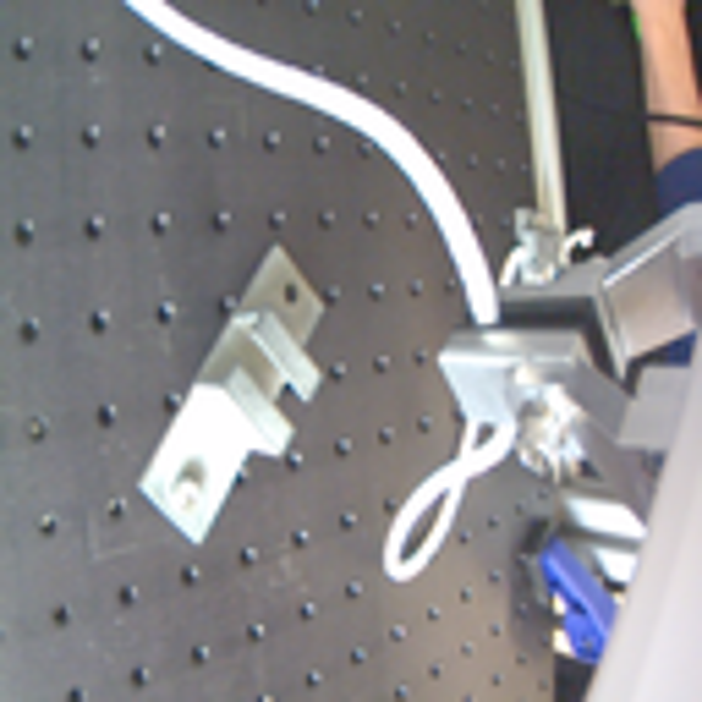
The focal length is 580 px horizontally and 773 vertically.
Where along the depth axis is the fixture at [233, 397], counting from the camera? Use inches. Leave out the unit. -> 7.4
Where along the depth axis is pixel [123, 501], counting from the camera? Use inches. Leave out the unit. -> 7.6
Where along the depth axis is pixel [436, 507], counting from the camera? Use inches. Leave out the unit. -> 11.1
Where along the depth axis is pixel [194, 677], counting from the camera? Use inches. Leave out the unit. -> 8.1
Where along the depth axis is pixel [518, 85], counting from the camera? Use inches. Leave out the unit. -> 13.1
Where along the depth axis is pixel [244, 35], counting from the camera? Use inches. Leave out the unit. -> 8.7
